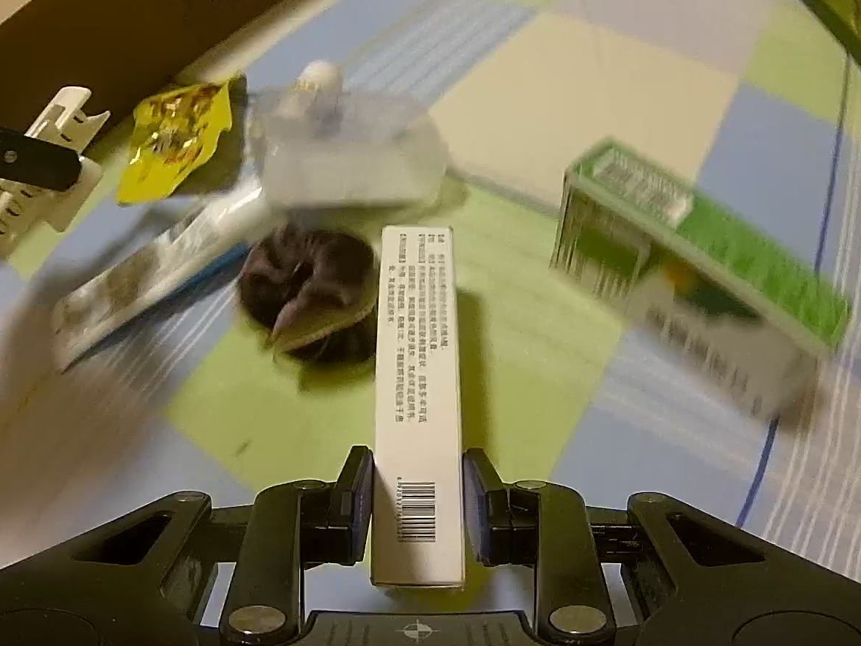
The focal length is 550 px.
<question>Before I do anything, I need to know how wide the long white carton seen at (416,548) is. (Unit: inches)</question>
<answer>I'd put it at 0.8 inches.</answer>
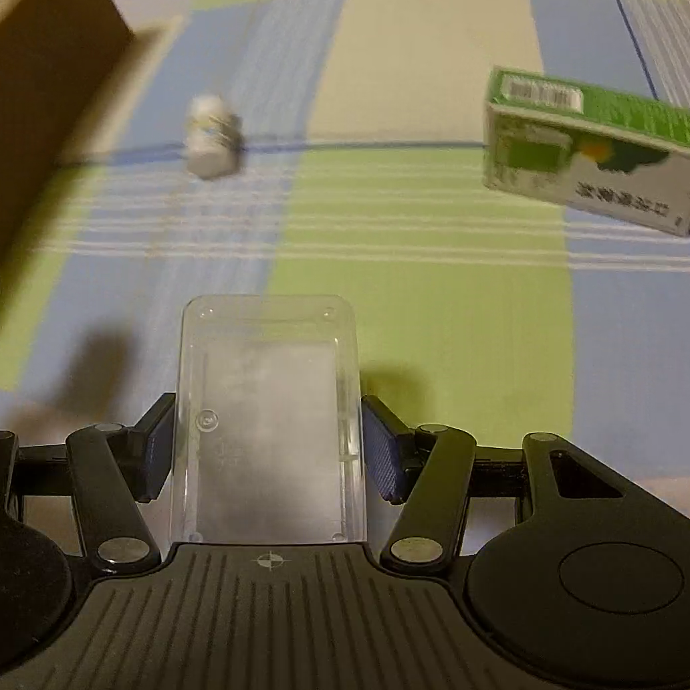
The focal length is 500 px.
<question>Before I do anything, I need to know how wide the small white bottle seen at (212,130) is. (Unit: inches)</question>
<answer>I'd put it at 1.3 inches.</answer>
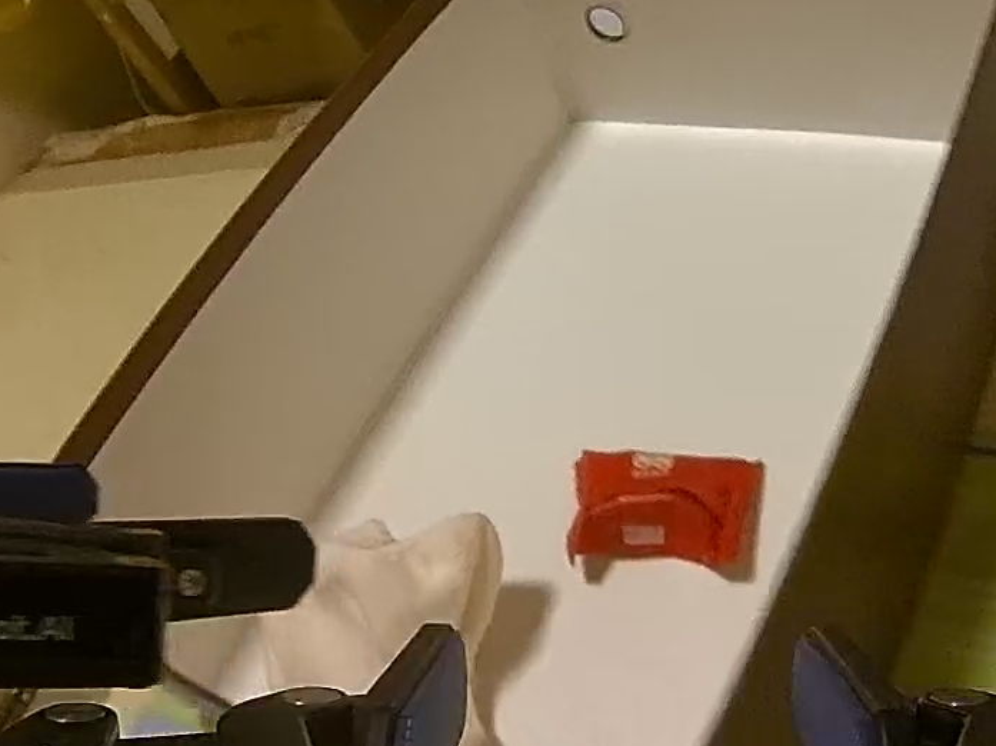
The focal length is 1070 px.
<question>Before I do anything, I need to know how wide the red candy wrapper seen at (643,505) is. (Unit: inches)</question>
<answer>I'd put it at 1.3 inches.</answer>
